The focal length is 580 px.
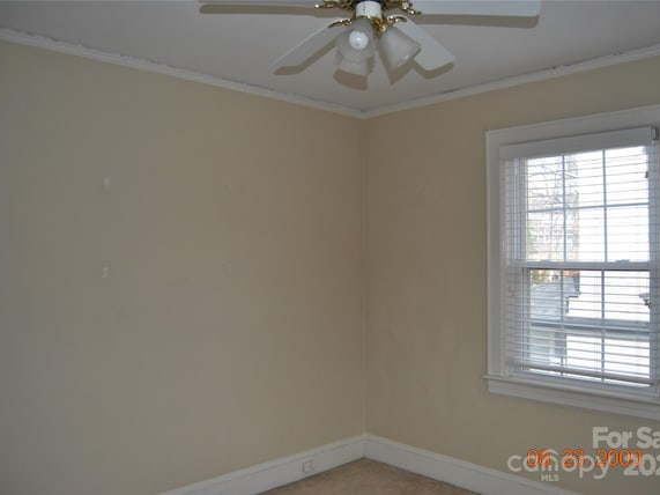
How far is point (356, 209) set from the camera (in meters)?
4.37

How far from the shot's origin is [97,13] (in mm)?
2608

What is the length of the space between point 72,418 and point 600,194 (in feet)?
9.93

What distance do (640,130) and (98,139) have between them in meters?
2.84

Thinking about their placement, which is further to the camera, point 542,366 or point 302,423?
point 302,423

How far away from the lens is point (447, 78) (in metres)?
3.54

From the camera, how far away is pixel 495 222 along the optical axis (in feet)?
11.8

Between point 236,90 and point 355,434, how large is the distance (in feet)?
8.45

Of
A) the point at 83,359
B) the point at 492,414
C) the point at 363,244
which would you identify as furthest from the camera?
the point at 363,244

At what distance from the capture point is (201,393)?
345cm

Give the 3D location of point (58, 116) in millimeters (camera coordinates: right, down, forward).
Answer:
(-1361, -658, 2930)

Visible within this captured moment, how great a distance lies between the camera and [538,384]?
11.0ft

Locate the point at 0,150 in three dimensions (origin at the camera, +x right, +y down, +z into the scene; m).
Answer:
(-1.54, -0.45, 2.74)

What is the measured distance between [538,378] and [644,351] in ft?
2.07

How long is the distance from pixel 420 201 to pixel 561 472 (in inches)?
75.0

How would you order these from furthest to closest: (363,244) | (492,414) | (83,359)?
1. (363,244)
2. (492,414)
3. (83,359)

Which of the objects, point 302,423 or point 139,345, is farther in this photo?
point 302,423

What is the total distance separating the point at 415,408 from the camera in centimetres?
403

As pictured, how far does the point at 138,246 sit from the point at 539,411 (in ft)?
8.17

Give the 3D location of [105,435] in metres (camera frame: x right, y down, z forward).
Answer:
(-1.18, 0.99, 3.06)

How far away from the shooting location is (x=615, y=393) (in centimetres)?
306

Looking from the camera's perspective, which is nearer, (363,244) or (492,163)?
(492,163)

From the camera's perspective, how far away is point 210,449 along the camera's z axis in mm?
3471
